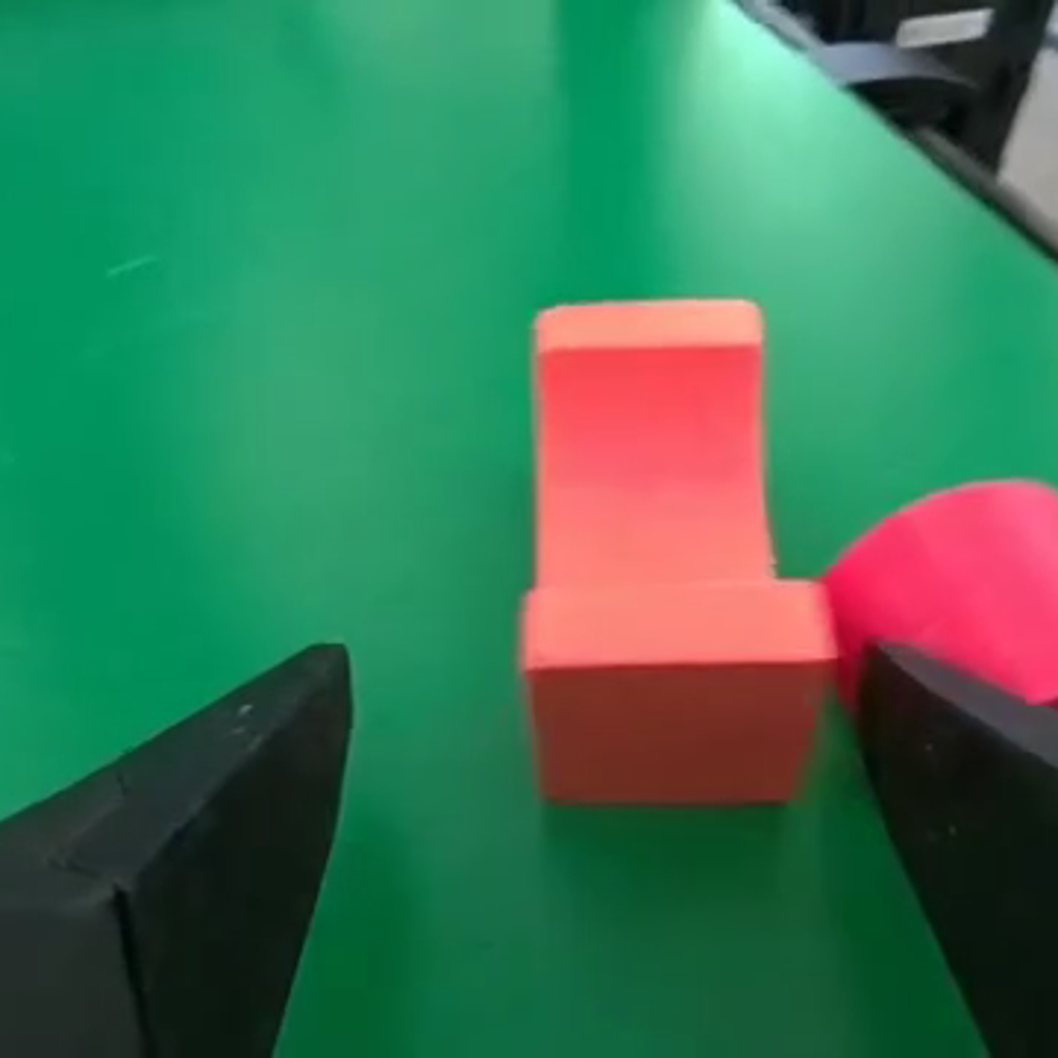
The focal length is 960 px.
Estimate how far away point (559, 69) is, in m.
0.261
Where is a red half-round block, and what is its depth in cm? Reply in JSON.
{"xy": [983, 577], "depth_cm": 10.3}
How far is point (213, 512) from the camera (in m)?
0.148
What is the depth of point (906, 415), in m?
0.154
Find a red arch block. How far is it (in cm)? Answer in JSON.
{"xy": [674, 645], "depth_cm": 9.0}
